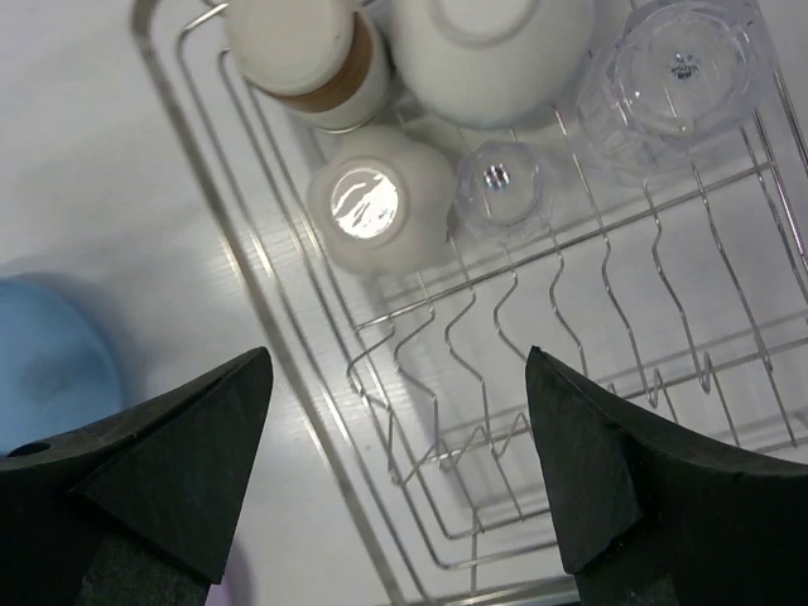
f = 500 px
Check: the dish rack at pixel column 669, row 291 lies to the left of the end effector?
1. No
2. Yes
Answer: 1
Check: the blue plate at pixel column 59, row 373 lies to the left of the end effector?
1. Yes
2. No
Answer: 1
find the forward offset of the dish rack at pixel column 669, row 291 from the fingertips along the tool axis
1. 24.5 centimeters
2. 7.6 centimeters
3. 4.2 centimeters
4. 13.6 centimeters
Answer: 4
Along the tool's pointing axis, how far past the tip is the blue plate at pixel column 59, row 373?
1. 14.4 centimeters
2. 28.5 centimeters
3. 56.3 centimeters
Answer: 1
